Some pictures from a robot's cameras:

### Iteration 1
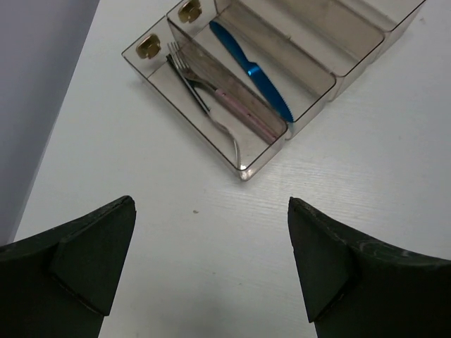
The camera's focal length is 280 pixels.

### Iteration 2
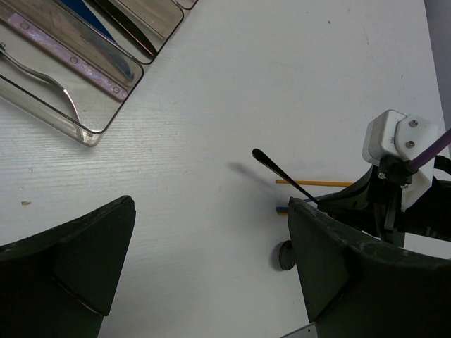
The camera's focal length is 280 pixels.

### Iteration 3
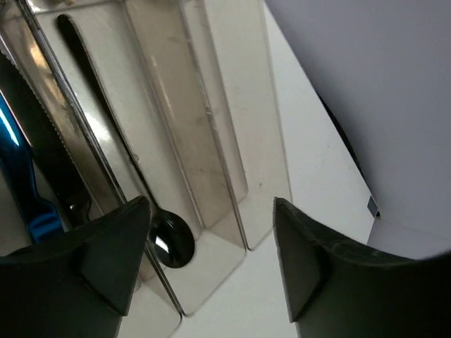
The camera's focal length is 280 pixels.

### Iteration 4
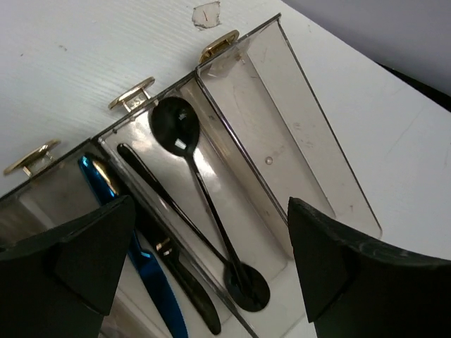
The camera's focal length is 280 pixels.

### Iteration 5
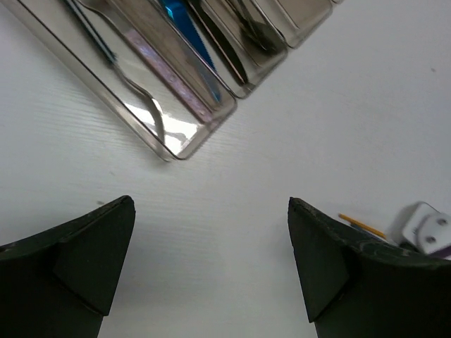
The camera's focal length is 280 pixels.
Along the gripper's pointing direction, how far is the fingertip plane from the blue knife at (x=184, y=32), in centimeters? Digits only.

21.4

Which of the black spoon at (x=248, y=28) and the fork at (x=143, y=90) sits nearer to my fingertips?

fork

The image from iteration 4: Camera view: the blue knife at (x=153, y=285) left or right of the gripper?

left

